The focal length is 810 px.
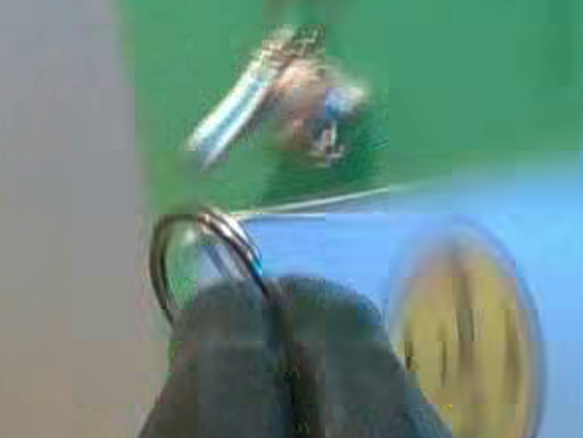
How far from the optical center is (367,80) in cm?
34.1

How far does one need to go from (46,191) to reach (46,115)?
0.046 metres

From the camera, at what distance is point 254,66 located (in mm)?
350

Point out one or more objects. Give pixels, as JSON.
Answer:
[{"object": "pale blue tag", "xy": [554, 347]}, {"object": "key ring", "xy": [193, 254]}]

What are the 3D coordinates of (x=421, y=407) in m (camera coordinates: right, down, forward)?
(0.012, 0.017, 0.075)

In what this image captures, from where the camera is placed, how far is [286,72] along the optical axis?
0.347 m

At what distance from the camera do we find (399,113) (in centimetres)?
34.1

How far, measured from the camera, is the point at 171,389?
75 millimetres

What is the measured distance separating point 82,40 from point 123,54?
0.027 meters

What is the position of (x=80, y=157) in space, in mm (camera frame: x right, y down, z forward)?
(-111, -32, 419)

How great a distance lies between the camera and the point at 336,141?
1.154 feet

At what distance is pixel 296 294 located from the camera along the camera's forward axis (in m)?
0.091

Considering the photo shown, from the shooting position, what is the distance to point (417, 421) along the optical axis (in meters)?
0.071
